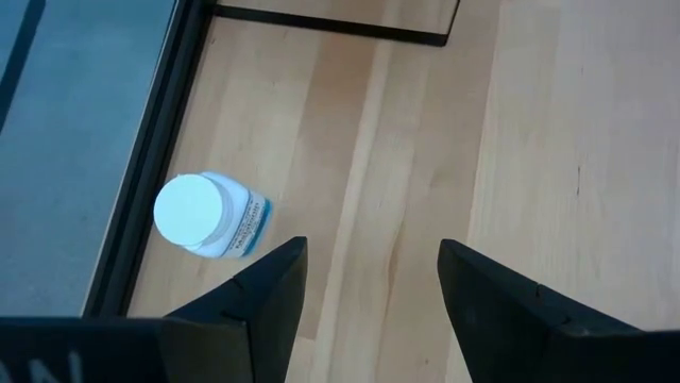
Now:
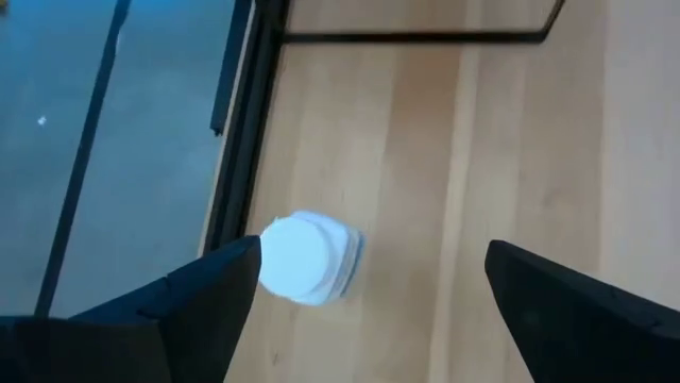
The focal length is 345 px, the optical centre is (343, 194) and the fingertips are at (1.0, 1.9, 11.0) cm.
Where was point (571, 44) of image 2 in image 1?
[468, 49]
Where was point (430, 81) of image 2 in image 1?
[347, 68]
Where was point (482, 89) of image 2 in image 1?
[391, 81]
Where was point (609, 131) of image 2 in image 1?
[489, 126]
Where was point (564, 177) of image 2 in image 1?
[449, 163]
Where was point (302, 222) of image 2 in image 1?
[202, 178]
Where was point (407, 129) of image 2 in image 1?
[322, 109]
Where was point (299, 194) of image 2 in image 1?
[216, 159]
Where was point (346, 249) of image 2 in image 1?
[246, 209]
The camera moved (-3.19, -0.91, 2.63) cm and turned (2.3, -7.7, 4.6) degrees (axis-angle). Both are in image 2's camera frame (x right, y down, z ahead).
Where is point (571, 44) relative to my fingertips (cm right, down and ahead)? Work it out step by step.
Match in image 1: (468, 49)
Lens distortion: small
Without the rotation = (468, 49) rotated by (-2.3, 7.7, -4.6) degrees = (508, 45)
Parallax in x = 508 - 571 = -63 px
Pixels from centre = 508 - 343 = 165 px
Depth = (focal length * move right - pixels from centre * move ahead) / parallax = (345 * (-3.19) - 165 * 2.63) / (-63) = (-1100.55 - 433.95) / (-63) = -1534.5 / (-63) = 24.4 cm
Right of the camera ~ 16.4 cm
Down from the camera ~ -10.7 cm
Offset = (right, down, depth) - fingertips = (16.4, -10.7, 24.4) - (1.0, 1.9, 11.0) = (15.4, -12.6, 13.4) cm
Between the fingers? no
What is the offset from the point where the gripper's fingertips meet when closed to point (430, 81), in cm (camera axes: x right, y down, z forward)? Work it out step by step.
Match in image 1: (347, 68)
Lens distortion: small
Without the rotation = (347, 68) rotated by (-2.3, 7.7, -4.6) degrees = (384, 81)
Parallax in x = 384 - 430 = -46 px
Pixels from centre = 384 - 343 = 41 px
Depth = (focal length * move right - pixels from centre * move ahead) / parallax = (345 * (-3.19) - 41 * 2.63) / (-46) = (-1100.55 - 107.83) / (-46) = -1208.38 / (-46) = 26.3 cm
Right of the camera = (x - centre x) * depth / focal length = (430 - 343) * 26.3 / 345 = 6.6 cm
Down from the camera = (y - centre y) * depth / focal length = (81 - 194) * 26.3 / 345 = -8.6 cm
Offset = (right, down, depth) - fingertips = (6.6, -8.6, 26.3) - (1.0, 1.9, 11.0) = (5.6, -10.5, 15.3) cm
Between the fingers? no
